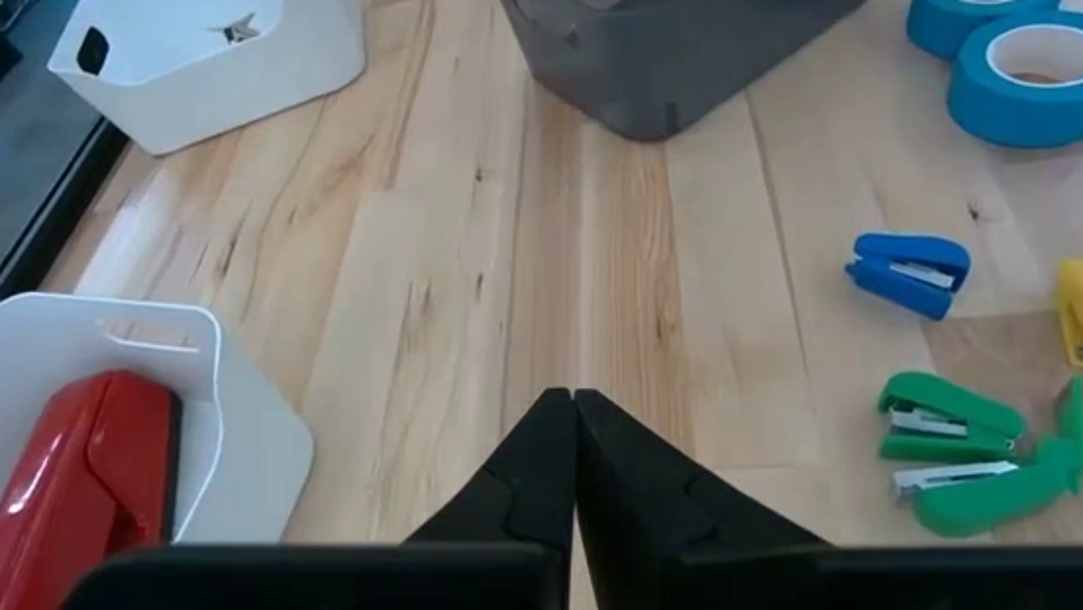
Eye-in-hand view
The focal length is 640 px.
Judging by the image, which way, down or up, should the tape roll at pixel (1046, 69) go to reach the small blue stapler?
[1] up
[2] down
2
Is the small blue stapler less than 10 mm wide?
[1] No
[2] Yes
1
